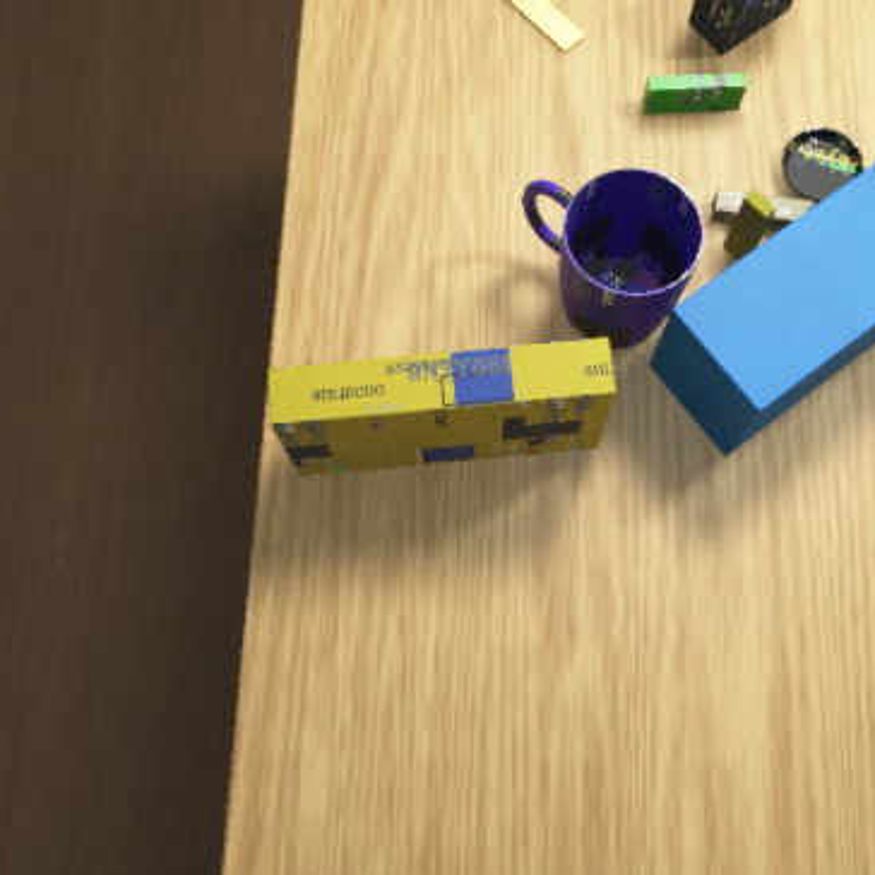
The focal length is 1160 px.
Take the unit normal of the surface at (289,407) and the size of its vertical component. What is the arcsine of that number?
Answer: approximately 90°
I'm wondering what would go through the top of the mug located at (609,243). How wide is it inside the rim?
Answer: approximately 3.3 in
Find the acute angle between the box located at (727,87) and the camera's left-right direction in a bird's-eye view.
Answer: approximately 2°
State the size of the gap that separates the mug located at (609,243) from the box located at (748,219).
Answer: approximately 1.9 in
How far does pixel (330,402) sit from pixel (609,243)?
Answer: approximately 10.1 in
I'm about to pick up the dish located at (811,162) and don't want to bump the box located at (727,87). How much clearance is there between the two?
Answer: approximately 1.8 in
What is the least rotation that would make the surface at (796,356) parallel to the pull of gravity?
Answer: approximately 90°
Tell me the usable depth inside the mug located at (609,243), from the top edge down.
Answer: approximately 4.5 in
